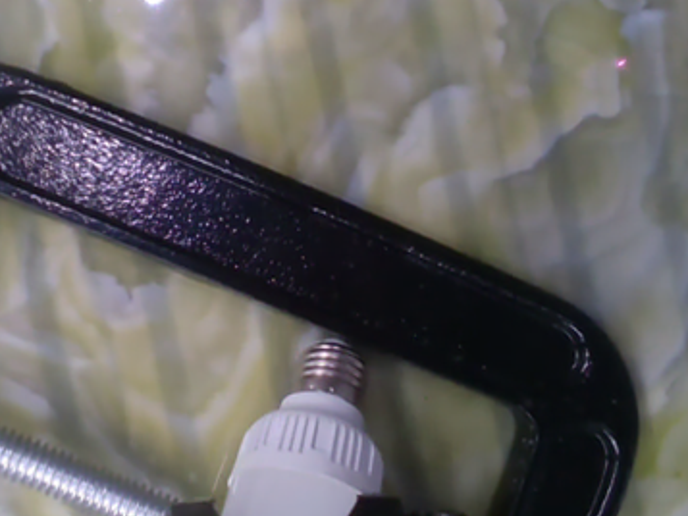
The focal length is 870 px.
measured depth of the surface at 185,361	316 millimetres
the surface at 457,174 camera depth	334 millimetres
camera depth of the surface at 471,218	334 millimetres
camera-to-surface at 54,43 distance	312 millimetres
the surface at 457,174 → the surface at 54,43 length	156 millimetres
